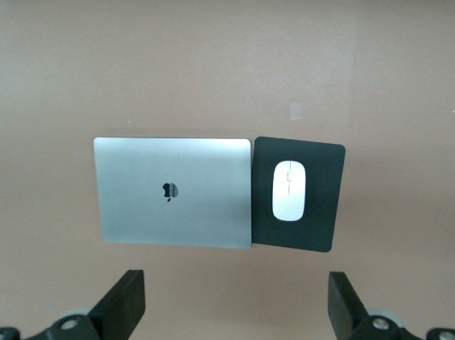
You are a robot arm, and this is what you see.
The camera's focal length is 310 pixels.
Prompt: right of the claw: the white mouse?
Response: Yes.

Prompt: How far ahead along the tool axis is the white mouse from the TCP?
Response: Approximately 0.41 meters.

